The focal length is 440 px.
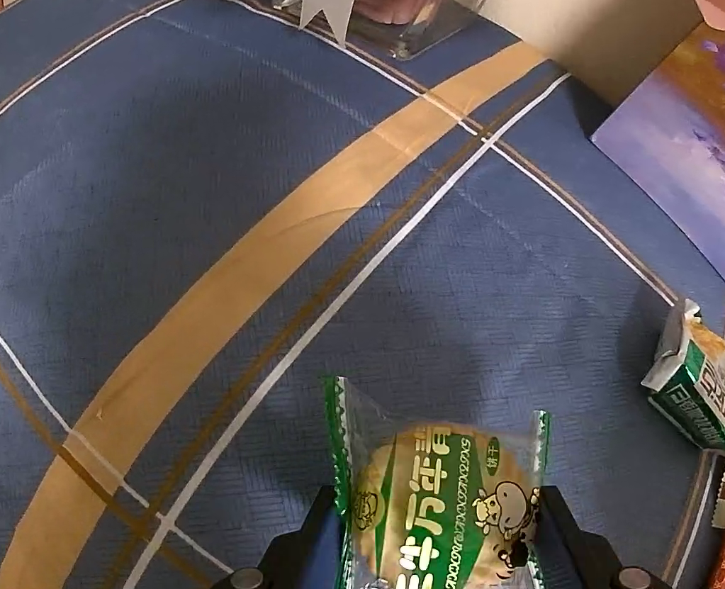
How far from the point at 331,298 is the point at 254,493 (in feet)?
0.238

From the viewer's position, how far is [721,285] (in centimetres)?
23.0

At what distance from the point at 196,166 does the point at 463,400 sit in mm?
146

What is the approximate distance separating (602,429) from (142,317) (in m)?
0.188

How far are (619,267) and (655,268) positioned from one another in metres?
0.036

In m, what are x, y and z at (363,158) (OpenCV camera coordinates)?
(-0.001, -0.062, 0.192)

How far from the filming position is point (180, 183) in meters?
0.168

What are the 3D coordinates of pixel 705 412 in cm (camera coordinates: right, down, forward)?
(15.6, 4.7, 14.8)

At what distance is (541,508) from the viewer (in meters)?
0.089

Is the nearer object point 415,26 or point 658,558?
point 658,558

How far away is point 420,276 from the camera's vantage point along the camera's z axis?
171mm

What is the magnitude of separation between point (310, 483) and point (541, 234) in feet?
0.503

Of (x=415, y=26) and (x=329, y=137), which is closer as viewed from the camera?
(x=329, y=137)

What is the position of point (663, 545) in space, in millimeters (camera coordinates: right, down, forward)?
(137, 111, 139)

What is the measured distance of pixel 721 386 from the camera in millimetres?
155

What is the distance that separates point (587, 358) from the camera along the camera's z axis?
0.172 m

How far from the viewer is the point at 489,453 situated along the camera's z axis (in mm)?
101

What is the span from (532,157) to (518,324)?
10.9 centimetres

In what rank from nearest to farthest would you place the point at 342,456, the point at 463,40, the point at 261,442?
1. the point at 342,456
2. the point at 261,442
3. the point at 463,40

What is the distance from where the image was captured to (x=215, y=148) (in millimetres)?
179

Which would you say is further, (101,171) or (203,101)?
(203,101)

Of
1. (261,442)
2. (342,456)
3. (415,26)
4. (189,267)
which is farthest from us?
(415,26)

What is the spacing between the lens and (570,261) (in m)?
0.195
